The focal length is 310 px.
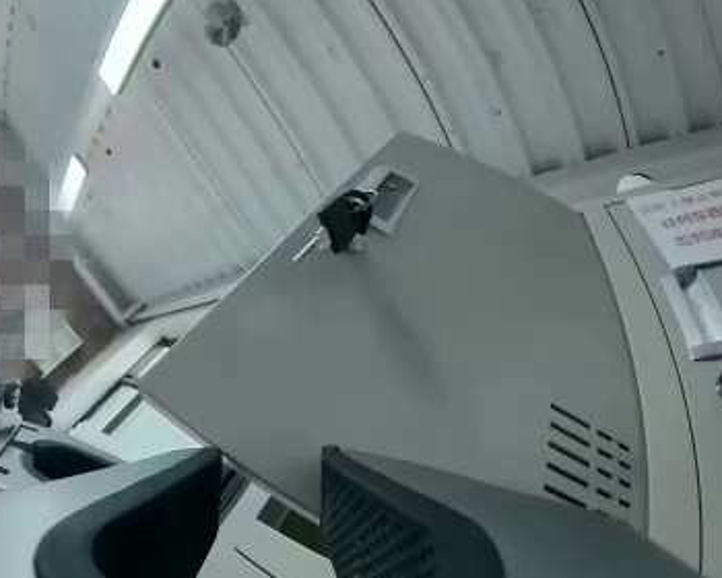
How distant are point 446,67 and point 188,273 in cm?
261.2

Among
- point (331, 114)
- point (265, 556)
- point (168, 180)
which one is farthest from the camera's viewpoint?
point (168, 180)

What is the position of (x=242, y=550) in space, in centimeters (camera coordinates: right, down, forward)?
(-7.9, 20.7, 18.9)

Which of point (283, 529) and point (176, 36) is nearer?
point (283, 529)

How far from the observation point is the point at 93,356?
2956 mm

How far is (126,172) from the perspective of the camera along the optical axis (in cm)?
208.6

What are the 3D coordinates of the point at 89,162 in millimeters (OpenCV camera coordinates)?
(-2540, -1291, 2145)

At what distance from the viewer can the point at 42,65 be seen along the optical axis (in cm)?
147.0

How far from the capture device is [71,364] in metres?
2.691

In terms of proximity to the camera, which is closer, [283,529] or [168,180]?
[283,529]

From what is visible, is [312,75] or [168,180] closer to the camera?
[312,75]

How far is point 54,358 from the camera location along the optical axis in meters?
2.535

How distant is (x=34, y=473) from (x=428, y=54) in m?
1.574

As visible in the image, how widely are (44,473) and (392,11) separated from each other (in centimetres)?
161.7

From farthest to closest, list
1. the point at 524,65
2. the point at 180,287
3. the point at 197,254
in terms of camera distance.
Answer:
1. the point at 180,287
2. the point at 197,254
3. the point at 524,65

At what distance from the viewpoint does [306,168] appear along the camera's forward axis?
1.656 meters

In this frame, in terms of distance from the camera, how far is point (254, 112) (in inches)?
59.66

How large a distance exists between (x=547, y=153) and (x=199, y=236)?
92.87 inches

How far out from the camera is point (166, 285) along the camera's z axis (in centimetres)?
294.7

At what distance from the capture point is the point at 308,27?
1.177 m

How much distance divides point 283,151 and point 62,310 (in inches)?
140.31

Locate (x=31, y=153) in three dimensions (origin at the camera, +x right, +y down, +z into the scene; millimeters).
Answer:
(-3839, -1740, 2242)

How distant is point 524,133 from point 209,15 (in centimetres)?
135.6
